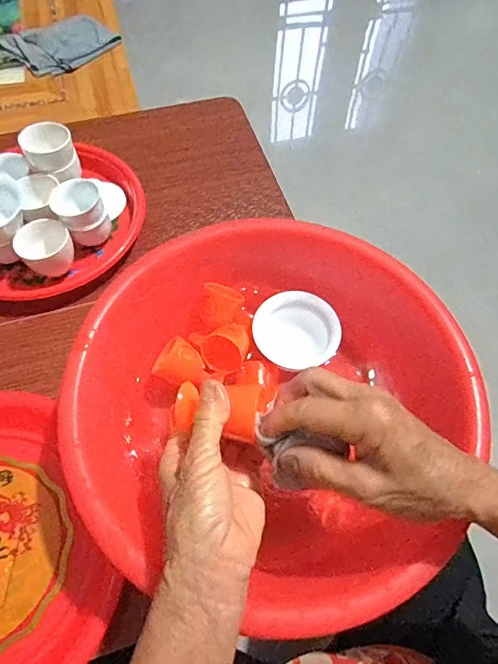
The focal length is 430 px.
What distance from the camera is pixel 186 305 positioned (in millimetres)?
431

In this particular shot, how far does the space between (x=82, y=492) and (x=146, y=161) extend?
0.445 m

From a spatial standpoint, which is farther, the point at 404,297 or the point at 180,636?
the point at 404,297

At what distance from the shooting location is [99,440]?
0.333 meters

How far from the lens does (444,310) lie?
36.9 centimetres

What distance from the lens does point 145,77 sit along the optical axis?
2.042 metres

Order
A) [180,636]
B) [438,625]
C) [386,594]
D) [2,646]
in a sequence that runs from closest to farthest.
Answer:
[180,636], [386,594], [2,646], [438,625]

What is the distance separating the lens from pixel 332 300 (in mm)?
429

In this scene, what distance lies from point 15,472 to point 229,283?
264 millimetres

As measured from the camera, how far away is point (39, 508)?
1.248ft

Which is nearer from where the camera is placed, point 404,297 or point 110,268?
point 404,297

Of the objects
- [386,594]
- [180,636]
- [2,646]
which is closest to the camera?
[180,636]

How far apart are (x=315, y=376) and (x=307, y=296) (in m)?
0.161

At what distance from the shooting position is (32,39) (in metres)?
0.753

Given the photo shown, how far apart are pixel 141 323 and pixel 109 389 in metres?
0.069

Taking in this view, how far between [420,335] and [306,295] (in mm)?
112

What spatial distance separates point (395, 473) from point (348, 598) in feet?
0.320

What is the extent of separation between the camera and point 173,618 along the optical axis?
232 millimetres

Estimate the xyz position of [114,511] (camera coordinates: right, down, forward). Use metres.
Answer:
(-0.092, 0.123, 0.298)

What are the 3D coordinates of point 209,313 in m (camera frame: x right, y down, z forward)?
(-0.037, -0.018, 0.412)

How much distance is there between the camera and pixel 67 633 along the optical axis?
1.098 feet

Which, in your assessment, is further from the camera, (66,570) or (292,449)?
(66,570)

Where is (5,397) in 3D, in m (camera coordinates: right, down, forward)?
(-0.231, 0.062, 0.410)
